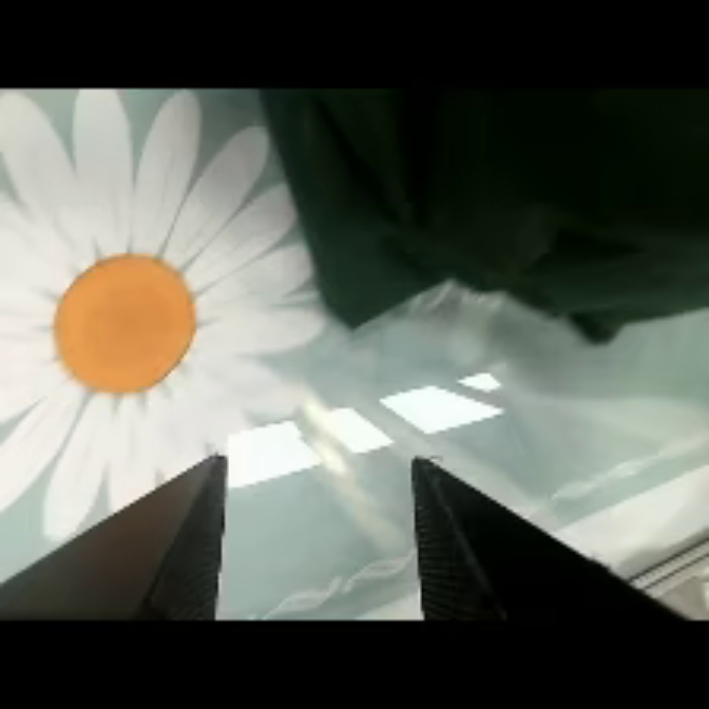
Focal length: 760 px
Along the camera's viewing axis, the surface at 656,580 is 16.6 in out.
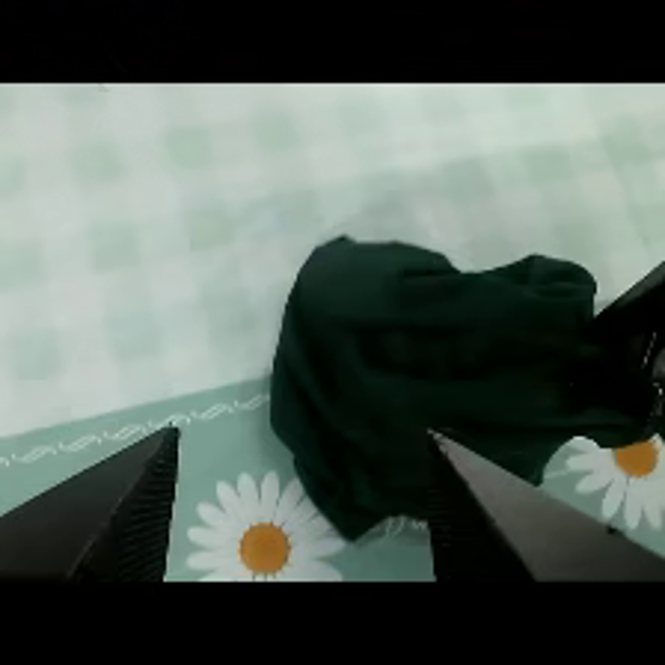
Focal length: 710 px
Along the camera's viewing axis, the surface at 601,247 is 24.8 in out.
